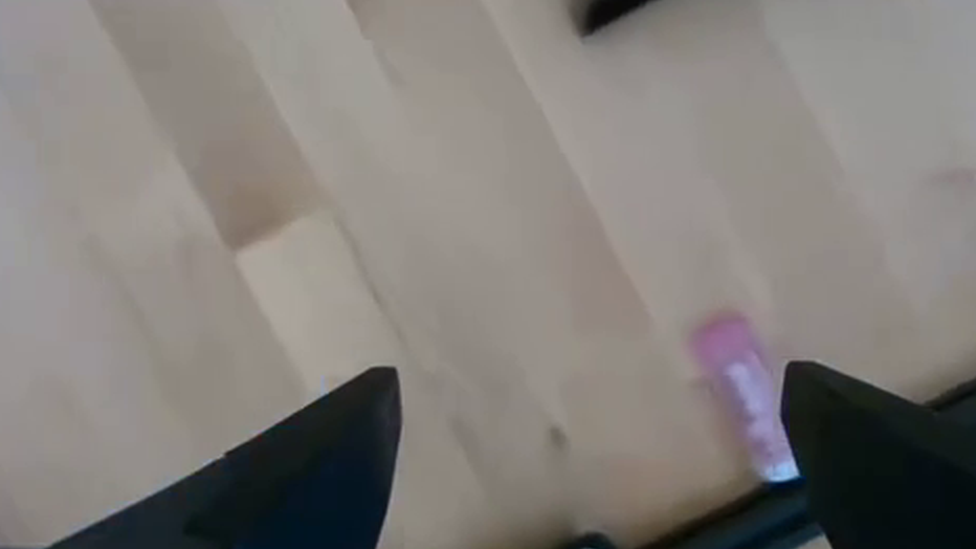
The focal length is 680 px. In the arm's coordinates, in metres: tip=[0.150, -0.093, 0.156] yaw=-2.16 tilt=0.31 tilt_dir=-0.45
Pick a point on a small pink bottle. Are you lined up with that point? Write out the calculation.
Small pink bottle: pixel (727, 346)
Going straight down, the gripper lands at: (584, 304)
Offset right in the picture ~ 0.059 m
Offset up in the picture ~ -0.017 m
Picture right, in the arm's axes = (cos(yaw), sin(yaw)) = (cos(-2.16), sin(-2.16)) = (-0.556, -0.831)
Picture up, in the arm's axes = (-sin(yaw), cos(yaw)) = (0.831, -0.556)
Move = offset right * picture right + offset up * picture up = 0.059 * (-0.556, -0.831) + (-0.017) * (0.831, -0.556) = (-0.047, -0.040) m
Goal = tip + move = (0.150, -0.093) + (-0.047, -0.040) = (0.103, -0.133) m
Length of the move = sqrt((-0.047)**2 + (-0.040)**2) = 0.062 m
Lined up (within 0.02 m)? 0.062 >= 0.02, so no
